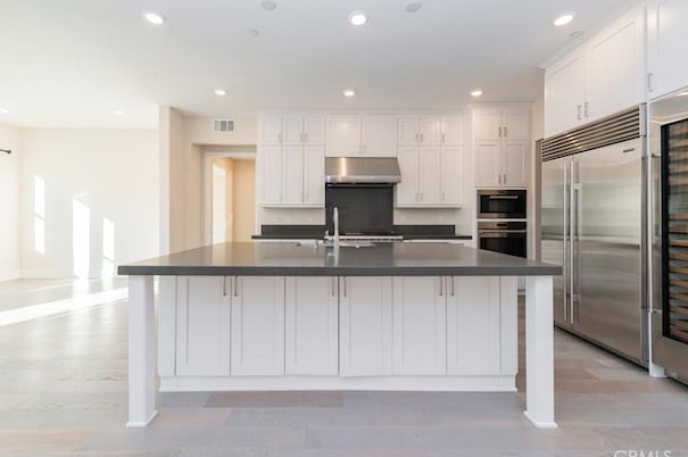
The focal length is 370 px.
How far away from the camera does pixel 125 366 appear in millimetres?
2674

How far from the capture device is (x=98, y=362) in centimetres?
276

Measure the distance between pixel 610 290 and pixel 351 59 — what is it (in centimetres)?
301

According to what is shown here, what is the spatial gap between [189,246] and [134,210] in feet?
5.51

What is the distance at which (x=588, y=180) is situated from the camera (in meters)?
3.16

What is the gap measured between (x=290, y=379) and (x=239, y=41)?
281 cm

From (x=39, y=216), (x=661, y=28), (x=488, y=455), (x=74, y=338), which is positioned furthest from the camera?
(x=39, y=216)

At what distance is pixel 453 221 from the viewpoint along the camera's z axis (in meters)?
5.67

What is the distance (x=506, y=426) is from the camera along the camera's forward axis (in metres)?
1.92

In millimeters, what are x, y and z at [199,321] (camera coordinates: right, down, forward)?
(-878, 563, 2223)

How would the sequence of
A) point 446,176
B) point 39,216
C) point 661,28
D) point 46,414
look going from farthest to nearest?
point 39,216 → point 446,176 → point 661,28 → point 46,414

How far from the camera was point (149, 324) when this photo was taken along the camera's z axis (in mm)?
1921

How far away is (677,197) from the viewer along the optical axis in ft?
7.91

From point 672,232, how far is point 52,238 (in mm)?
8446

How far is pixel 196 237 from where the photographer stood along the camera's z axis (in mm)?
5968

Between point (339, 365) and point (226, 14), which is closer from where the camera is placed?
point (339, 365)

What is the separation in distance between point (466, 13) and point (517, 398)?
2717mm

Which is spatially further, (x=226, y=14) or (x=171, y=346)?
(x=226, y=14)

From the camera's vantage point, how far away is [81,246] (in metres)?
6.57

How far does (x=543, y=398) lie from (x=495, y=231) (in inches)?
135

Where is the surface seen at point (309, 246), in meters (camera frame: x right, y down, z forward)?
(-0.28, 0.14, 2.99)

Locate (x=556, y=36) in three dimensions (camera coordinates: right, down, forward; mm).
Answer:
(1829, -1650, 3198)

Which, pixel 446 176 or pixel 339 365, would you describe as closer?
pixel 339 365
